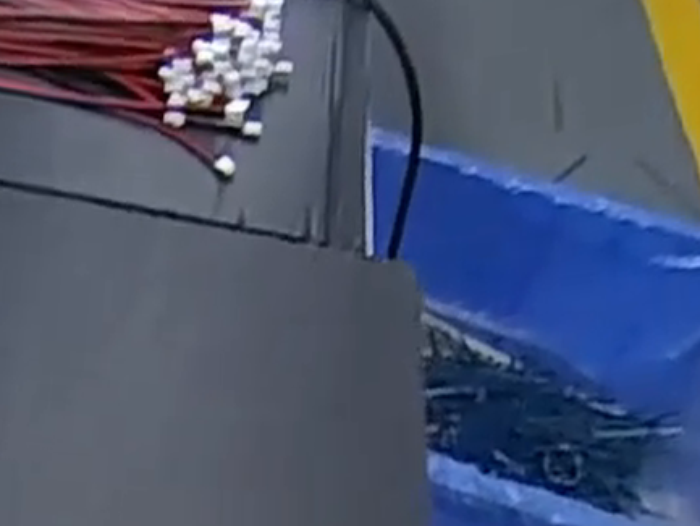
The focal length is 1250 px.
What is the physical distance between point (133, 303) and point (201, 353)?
0.126ft

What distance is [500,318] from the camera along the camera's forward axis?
4.641ft

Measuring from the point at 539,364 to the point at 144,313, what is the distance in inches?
37.05

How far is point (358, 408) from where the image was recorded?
0.565 metres

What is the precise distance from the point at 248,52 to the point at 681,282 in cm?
88.6

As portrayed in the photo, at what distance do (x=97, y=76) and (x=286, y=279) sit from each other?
12.3cm

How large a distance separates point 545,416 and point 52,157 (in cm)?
96.9

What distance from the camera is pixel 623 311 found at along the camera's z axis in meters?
1.391

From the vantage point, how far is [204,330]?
1.710 ft

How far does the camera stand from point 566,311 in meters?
1.406

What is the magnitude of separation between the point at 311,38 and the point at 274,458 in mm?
195

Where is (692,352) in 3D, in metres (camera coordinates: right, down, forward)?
(0.329, 0.086, 1.360)

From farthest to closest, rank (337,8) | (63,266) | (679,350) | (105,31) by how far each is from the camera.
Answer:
(679,350) > (337,8) > (105,31) > (63,266)

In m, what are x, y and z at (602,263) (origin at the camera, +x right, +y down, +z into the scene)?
(0.253, -0.002, 1.400)

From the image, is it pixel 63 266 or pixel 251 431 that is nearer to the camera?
pixel 63 266

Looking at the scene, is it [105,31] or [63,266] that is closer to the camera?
[63,266]

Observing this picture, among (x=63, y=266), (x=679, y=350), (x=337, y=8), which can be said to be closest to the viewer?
(x=63, y=266)

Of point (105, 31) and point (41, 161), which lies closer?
point (41, 161)

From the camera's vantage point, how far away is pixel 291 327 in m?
0.530

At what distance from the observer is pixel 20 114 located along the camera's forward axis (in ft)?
1.691

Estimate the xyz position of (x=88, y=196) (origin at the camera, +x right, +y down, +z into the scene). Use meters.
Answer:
(-0.103, -0.026, 0.488)

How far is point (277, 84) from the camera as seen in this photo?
0.569 meters

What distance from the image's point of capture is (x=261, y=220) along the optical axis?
0.499 metres
